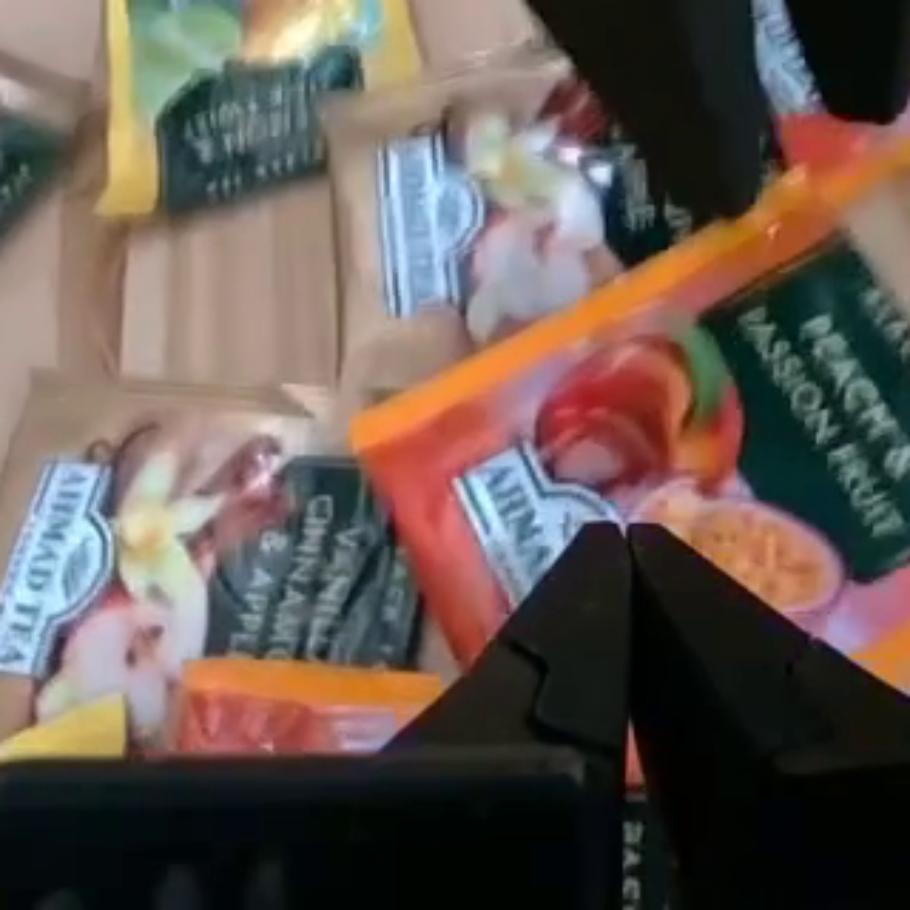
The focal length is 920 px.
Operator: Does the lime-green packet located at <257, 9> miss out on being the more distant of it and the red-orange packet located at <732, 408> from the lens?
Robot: no
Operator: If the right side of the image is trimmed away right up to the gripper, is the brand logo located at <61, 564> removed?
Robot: no
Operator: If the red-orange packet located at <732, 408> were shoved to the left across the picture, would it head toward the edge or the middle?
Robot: the middle
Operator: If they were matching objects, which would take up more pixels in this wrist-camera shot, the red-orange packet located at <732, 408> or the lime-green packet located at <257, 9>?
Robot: the red-orange packet
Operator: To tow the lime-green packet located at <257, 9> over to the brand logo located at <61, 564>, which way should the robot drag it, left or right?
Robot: left
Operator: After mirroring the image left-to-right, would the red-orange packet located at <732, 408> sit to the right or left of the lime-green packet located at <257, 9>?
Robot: left
